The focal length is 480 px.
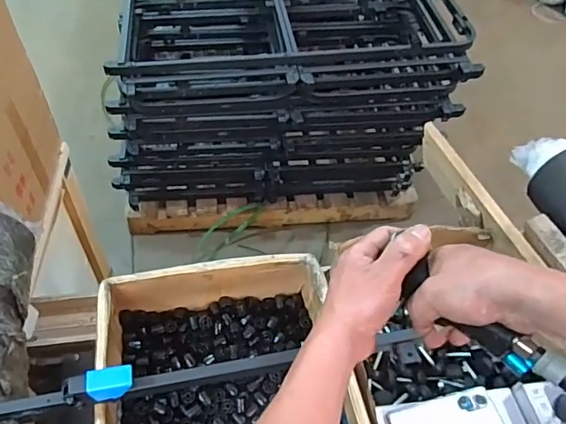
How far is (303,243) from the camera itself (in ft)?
6.24

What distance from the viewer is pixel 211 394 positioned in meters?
0.76

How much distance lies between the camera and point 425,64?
172.6 centimetres

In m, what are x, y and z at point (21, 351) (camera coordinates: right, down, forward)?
(-0.388, 0.207, 0.677)

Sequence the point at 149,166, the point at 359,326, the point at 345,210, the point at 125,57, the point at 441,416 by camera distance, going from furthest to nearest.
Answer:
the point at 345,210
the point at 149,166
the point at 125,57
the point at 441,416
the point at 359,326

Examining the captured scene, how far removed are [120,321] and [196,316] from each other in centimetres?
12.8

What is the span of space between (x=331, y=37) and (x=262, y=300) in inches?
58.09

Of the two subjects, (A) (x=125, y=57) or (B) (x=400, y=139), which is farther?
(B) (x=400, y=139)

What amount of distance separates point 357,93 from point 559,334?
5.859 ft

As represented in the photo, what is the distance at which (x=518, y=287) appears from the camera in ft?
1.28

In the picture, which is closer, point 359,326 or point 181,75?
point 359,326

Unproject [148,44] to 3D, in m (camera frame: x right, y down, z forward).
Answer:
(-0.503, -0.627, 1.759)

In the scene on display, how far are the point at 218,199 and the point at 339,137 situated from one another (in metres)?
0.61

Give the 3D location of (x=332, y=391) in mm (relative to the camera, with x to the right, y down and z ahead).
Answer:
(41, 154, 420)

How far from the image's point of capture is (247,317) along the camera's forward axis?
33.06 inches

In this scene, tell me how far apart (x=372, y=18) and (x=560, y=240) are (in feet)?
4.17

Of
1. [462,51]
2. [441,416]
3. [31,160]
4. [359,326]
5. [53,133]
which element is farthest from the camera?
[462,51]

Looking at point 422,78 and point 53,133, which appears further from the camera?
point 422,78

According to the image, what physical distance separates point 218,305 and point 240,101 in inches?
30.48

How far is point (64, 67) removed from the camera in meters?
2.50

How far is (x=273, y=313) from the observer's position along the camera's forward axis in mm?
850

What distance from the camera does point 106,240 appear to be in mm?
1982

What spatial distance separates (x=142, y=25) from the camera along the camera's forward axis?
1.74 meters
